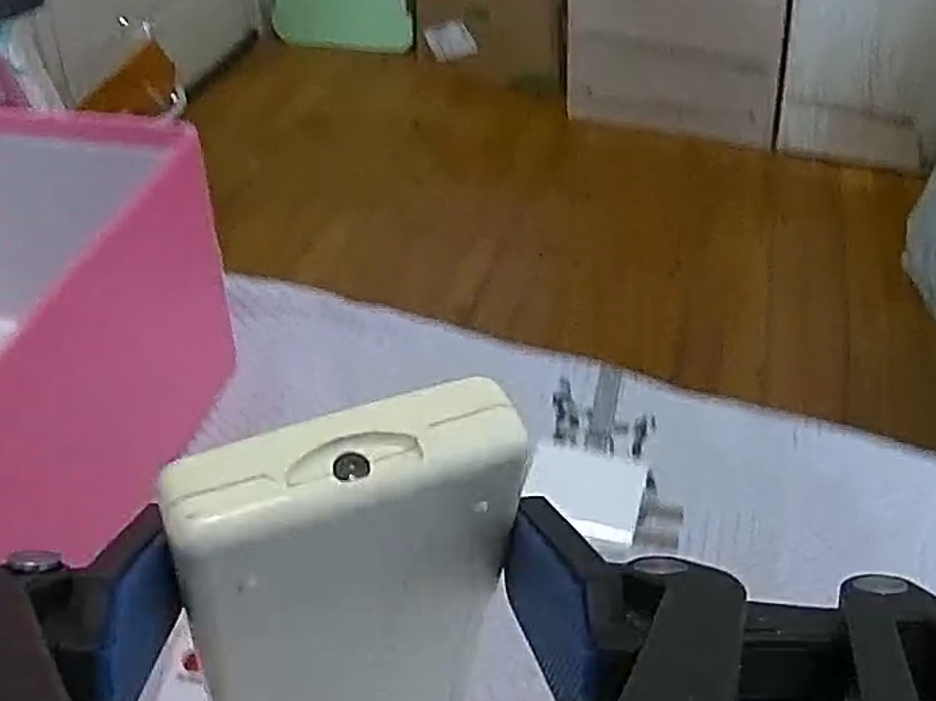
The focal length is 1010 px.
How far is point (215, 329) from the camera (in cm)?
38.8
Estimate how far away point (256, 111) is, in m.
2.306
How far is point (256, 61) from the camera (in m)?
2.539
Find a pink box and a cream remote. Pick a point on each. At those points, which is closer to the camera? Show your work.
Pink box: at (28, 401), depth ~ 27.6 cm
Cream remote: at (336, 546), depth ~ 11.8 cm
Comparison: 11.8 < 27.6
Closer to the camera: cream remote
